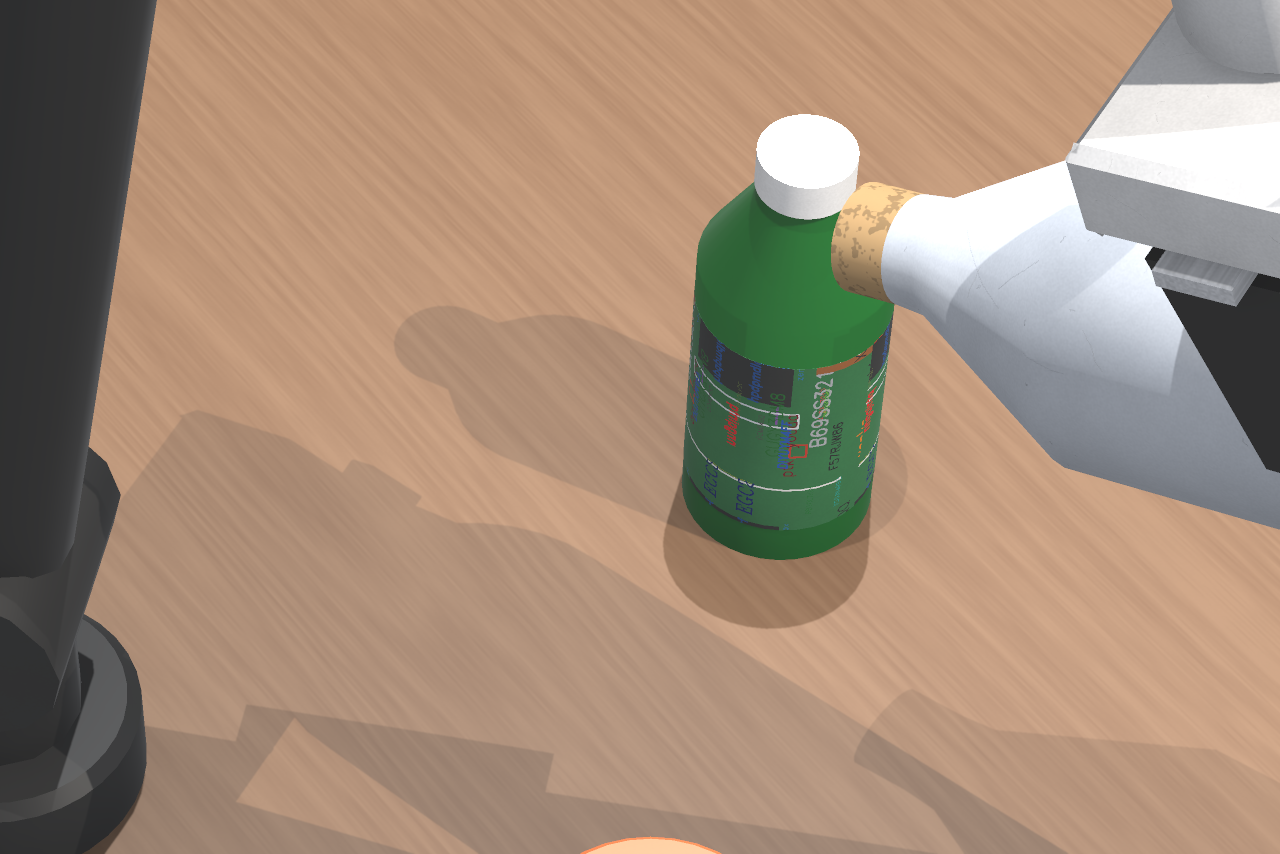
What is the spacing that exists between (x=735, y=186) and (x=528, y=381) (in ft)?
0.370

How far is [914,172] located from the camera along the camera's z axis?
1.423m

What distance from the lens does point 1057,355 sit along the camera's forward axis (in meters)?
1.023

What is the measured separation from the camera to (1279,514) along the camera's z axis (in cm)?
101.0

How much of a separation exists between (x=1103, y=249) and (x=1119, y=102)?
97 millimetres

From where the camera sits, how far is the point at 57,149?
100.5 centimetres

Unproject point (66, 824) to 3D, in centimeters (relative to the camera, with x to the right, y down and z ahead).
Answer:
(-16.6, 11.5, 121.1)

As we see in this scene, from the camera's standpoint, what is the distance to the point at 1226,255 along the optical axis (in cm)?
91.4

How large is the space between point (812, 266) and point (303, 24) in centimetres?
30.4

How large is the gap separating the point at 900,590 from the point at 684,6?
268 mm

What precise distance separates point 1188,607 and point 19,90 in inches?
18.47

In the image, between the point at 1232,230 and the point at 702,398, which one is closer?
the point at 1232,230

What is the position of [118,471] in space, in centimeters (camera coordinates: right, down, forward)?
(-16.6, 1.4, 132.6)

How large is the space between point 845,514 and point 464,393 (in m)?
0.135

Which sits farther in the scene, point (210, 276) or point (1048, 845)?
point (210, 276)

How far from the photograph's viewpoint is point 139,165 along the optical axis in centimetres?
141.3

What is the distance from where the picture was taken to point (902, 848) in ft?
4.077

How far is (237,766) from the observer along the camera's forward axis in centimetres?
125.3

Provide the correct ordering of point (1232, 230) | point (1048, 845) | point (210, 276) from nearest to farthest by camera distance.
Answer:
point (1232, 230) → point (1048, 845) → point (210, 276)

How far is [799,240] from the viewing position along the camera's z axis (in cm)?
122.1

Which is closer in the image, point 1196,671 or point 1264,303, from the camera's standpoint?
point 1264,303

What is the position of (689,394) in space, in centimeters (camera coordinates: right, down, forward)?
(1.5, -1.0, 129.0)

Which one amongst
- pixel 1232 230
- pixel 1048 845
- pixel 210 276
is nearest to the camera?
pixel 1232 230
